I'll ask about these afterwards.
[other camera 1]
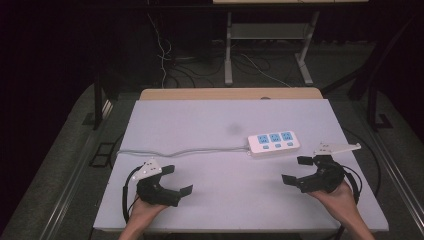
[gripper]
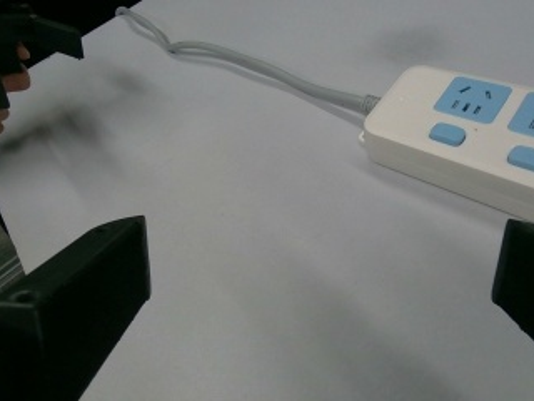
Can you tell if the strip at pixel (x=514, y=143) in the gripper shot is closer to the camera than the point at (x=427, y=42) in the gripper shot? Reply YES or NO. YES
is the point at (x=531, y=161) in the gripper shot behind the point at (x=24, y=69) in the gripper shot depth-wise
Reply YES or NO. NO
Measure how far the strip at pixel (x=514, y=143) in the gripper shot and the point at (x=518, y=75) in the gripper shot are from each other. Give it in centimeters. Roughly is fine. 9cm
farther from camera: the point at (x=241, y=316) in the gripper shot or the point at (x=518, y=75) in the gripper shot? the point at (x=518, y=75) in the gripper shot
